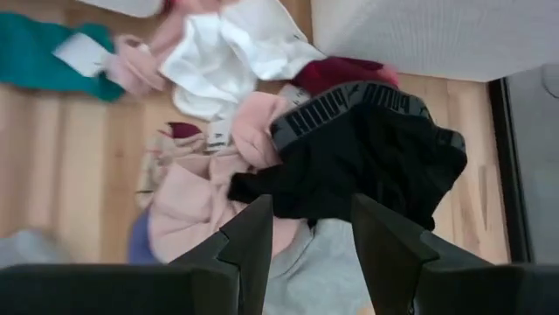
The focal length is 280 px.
the ribbed waistband at (321, 111) camera distance:
286 mm
deeper of the spot at pixel (542, 257) and the spot at pixel (210, 144):
the spot at pixel (542, 257)
the spot at pixel (276, 247) camera distance:
280 mm
the spot at pixel (324, 25) distance from viewpoint:
349 mm
